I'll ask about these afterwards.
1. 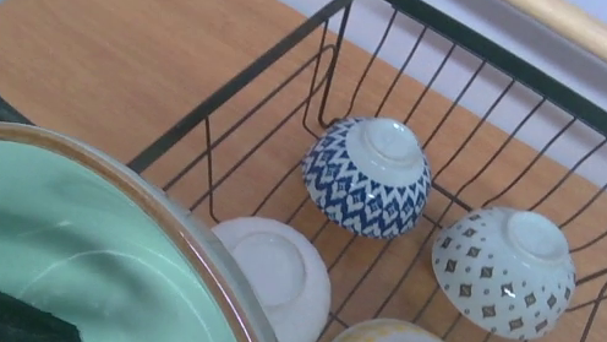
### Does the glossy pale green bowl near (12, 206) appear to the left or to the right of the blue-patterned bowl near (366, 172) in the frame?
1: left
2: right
1

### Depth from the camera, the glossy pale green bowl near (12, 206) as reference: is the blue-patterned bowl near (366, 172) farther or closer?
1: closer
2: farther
2

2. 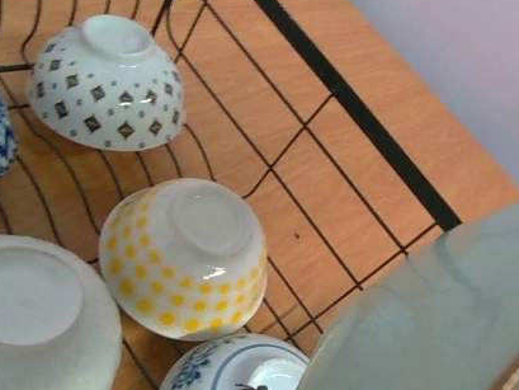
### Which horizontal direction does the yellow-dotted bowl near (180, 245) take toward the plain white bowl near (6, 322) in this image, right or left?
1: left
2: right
1

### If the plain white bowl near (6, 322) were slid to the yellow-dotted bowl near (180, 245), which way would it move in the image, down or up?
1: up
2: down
1

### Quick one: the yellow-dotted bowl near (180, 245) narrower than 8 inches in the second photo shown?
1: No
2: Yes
2

